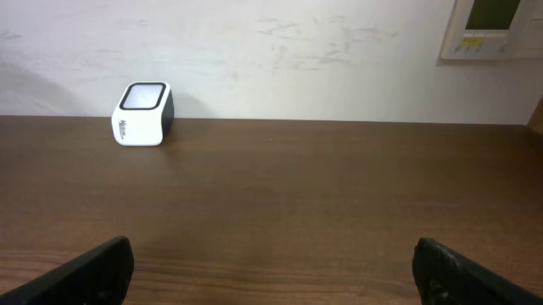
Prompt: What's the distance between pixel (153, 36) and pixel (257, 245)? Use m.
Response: ~0.471 meters

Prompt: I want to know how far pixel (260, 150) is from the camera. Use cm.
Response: ~51.0 centimeters

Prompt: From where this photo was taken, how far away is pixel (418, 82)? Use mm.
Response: ~592 millimeters

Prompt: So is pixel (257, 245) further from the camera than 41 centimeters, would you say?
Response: No

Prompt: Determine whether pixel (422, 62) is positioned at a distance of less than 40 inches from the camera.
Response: Yes

